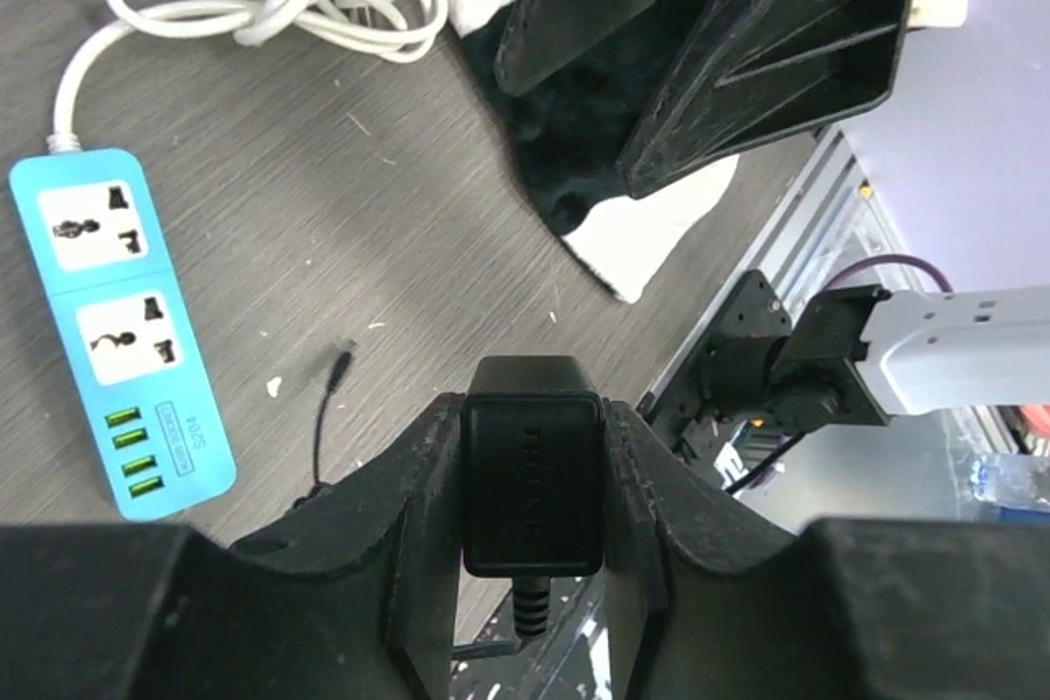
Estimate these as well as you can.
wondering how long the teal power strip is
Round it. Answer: approx. 16 centimeters
